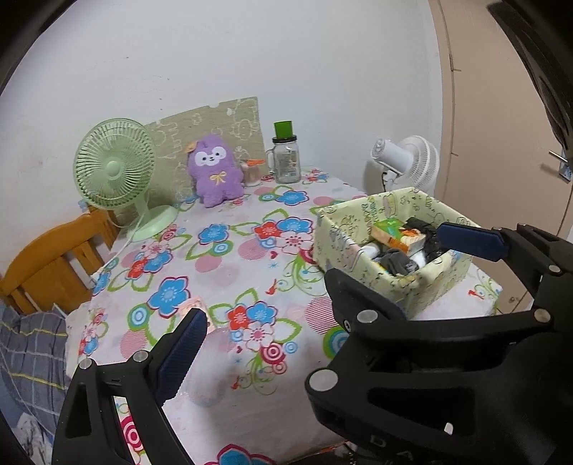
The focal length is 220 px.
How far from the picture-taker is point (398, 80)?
27.46 inches

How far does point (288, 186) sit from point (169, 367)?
1.983 feet

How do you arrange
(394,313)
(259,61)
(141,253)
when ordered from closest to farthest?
(394,313) < (141,253) < (259,61)

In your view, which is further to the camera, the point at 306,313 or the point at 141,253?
the point at 141,253

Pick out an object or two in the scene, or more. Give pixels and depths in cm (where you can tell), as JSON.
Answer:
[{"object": "grey sock", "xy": [395, 263], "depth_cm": 26.2}, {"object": "door", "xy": [519, 142]}, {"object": "yellow-green patterned box", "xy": [354, 211], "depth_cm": 30.1}, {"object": "purple plush toy", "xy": [214, 175], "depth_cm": 55.2}]

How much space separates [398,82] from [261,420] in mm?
1215

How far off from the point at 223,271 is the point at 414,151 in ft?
2.70

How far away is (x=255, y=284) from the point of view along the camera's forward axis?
0.33 m

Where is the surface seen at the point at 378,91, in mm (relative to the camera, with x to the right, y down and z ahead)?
(380, -679, 708)

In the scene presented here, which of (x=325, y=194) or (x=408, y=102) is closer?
(x=325, y=194)

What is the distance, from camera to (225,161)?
56.6cm

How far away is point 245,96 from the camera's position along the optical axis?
1.856 ft

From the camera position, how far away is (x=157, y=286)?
34.5cm

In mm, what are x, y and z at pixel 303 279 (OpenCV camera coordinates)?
(22, 44, 329)

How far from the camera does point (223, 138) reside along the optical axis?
2.027 ft

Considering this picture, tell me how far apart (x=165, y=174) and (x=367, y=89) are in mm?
837

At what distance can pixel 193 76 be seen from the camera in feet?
1.51

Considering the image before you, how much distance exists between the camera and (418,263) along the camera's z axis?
27.8 centimetres
